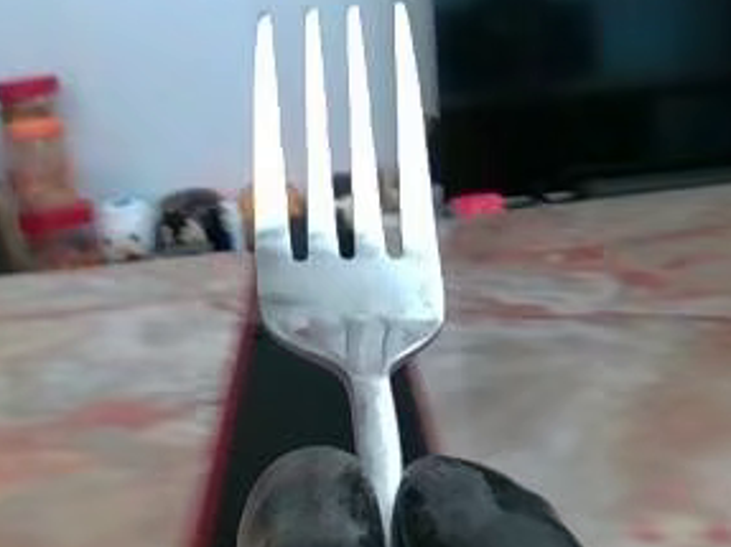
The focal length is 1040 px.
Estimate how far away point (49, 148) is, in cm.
140.2
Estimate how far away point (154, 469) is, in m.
0.47
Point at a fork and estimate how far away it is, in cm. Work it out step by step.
Pixel: (355, 311)
Edge pixels: (258, 277), (440, 256)
Apparent span = √((440 − 258)² + (277 − 256)²) = 183 px
Actual span ≈ 2.3 cm
Depth = focal length × actual span / apparent span = 1040 × 2.3 / 183 = 13.1 cm
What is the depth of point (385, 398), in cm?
11.8
